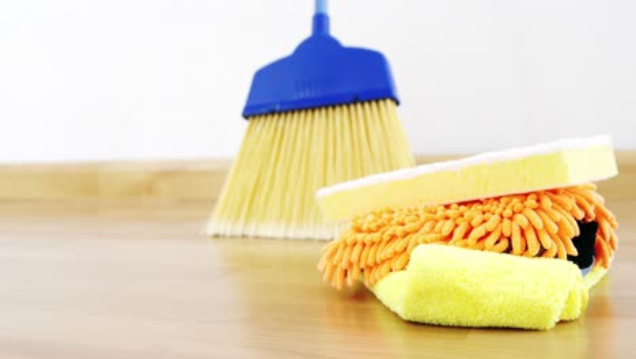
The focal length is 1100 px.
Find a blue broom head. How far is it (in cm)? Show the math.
Pixel: (320, 76)
Endpoints: (250, 89), (387, 64)
Size in the image = sqrt((387 - 250)^2 + (89 - 64)^2) = 139 px
Actual size ≈ 19.8 cm
Distance from the camera = focal length * actual size / size in the image = 1100 * 19.8 / 139 = 156.7 cm
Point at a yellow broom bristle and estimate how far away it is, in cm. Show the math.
Pixel: (305, 167)
Endpoints: (207, 227), (397, 116)
Size in the image = sqrt((397 - 207)^2 + (227 - 116)^2) = 220 px
Actual size ≈ 31.2 cm
Distance from the camera = focal length * actual size / size in the image = 1100 * 31.2 / 220 = 156.0 cm
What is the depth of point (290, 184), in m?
1.553
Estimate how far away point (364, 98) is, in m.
1.537
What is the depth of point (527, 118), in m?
1.843
